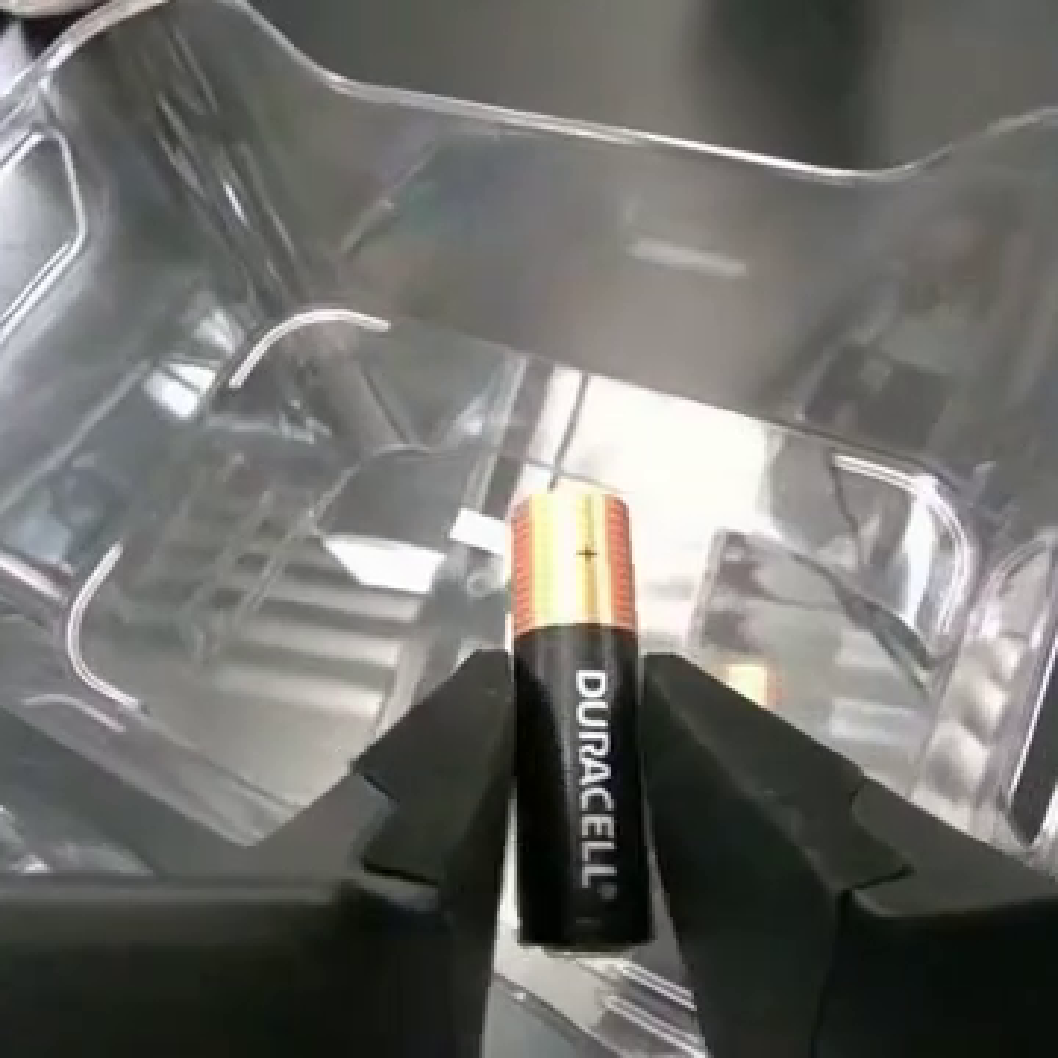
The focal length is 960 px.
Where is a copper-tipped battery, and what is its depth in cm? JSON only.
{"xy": [583, 865], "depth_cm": 8.9}
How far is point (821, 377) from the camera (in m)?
0.266
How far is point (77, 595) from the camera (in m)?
0.283
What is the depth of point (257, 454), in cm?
30.0
